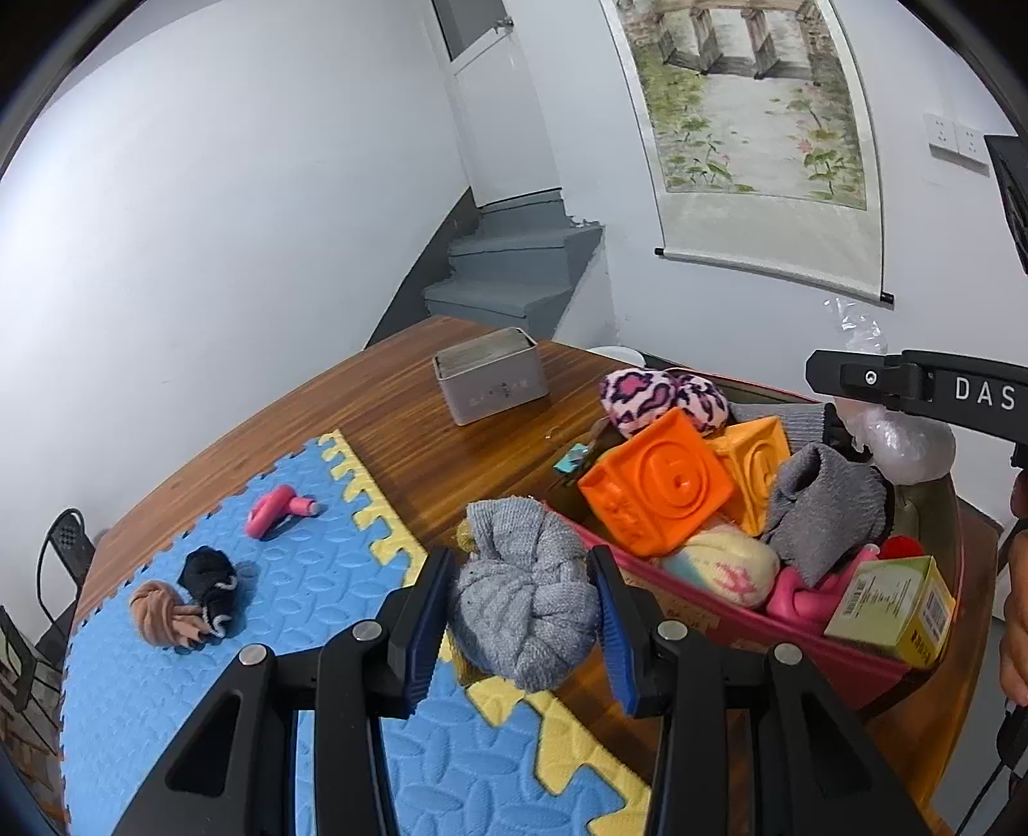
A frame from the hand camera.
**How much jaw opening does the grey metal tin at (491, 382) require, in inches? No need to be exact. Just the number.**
4

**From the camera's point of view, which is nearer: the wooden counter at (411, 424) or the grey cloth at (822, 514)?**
grey cloth

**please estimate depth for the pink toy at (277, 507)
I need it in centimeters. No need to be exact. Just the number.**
30

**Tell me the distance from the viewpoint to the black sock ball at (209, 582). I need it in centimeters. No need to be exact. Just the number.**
23

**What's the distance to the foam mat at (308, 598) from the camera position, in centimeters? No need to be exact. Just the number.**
24

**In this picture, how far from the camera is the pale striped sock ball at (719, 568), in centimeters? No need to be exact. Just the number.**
15

